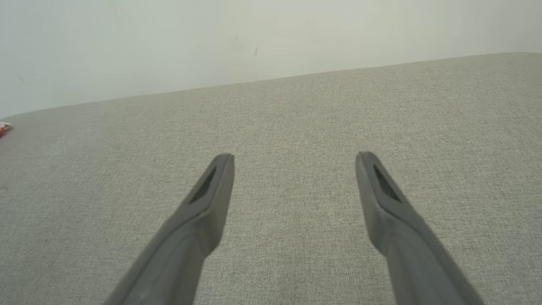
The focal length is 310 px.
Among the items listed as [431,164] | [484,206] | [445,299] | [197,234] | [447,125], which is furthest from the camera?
[447,125]

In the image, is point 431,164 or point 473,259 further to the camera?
point 431,164

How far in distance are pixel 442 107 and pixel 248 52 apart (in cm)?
45.7

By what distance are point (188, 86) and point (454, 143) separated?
61.0cm

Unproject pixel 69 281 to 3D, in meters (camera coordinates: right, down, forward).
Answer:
(-0.154, 0.099, 0.248)

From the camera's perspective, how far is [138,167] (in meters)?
0.339

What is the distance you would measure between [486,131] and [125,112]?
0.469 metres

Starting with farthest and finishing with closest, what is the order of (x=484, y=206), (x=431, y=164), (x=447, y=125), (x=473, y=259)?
(x=447, y=125) > (x=431, y=164) > (x=484, y=206) > (x=473, y=259)

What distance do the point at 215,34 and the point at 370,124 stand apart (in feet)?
1.521

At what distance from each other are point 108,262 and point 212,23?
0.531 meters

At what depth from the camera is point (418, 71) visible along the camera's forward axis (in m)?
0.414

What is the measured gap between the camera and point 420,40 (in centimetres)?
59.5

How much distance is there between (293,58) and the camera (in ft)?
2.170

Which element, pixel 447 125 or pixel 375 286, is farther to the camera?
pixel 447 125

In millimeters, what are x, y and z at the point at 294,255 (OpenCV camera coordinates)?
(17, 74, 218)

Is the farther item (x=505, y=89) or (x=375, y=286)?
(x=505, y=89)

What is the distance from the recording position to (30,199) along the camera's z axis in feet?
1.108

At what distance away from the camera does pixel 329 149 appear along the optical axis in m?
0.297

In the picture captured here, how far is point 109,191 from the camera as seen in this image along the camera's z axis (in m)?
0.319

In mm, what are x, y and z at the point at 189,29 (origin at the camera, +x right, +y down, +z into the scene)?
(-168, -259, 662)

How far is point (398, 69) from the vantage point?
43.5 centimetres

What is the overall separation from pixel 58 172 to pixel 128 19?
432 millimetres

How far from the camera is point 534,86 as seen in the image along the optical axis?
1.067ft
